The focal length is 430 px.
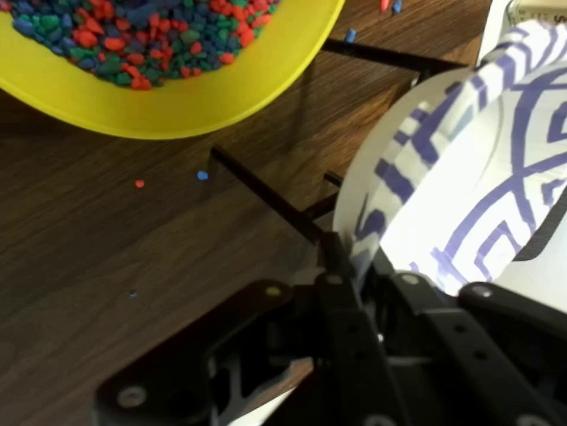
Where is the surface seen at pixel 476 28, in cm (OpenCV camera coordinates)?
(15.5, -14.8, 35.5)

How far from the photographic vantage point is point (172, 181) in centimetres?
26.3

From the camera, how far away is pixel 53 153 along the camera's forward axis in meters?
0.22

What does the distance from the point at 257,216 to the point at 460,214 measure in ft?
0.48

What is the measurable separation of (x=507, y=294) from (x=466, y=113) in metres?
0.05

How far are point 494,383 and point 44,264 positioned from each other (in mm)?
235

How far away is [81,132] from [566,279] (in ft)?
5.77

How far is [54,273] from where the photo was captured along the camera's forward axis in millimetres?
244

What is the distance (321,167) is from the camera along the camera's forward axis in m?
0.33

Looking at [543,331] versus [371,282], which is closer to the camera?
[543,331]

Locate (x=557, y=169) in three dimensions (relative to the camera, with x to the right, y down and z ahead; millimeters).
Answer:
(128, -20, 207)

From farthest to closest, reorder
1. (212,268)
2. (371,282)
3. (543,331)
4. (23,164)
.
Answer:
(212,268) > (23,164) > (371,282) > (543,331)

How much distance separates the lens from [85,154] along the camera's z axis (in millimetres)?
227

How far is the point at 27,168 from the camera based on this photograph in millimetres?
214

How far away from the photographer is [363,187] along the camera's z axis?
0.494ft

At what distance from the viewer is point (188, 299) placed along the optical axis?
30.9 centimetres

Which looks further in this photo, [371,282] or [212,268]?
[212,268]

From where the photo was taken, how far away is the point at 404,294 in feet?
0.40

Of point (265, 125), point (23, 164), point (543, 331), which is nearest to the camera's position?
point (543, 331)

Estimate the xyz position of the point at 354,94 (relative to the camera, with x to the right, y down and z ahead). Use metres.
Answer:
(0.051, -0.085, 0.313)

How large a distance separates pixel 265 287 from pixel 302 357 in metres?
0.03

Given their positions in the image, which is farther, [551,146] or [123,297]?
[123,297]
